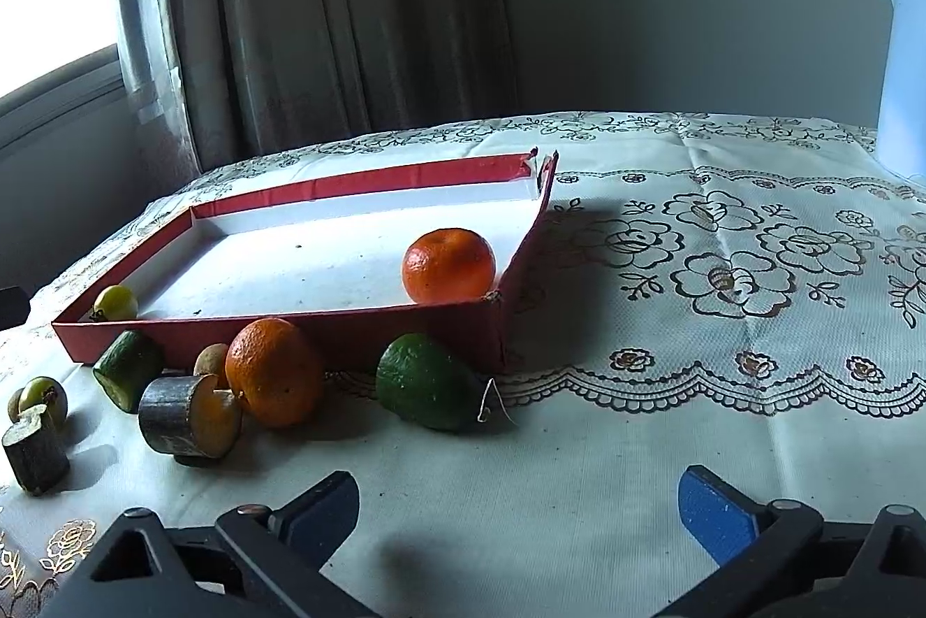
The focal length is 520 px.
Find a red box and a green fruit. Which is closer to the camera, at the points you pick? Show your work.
Red box: pixel (228, 256), depth ≈ 35.3 cm
Green fruit: pixel (425, 386), depth ≈ 17.9 cm
Compare the depths: 17.9 < 35.3
Closer to the camera: green fruit
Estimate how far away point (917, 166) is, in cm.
35.1
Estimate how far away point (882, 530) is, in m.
0.071
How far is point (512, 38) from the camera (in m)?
1.151
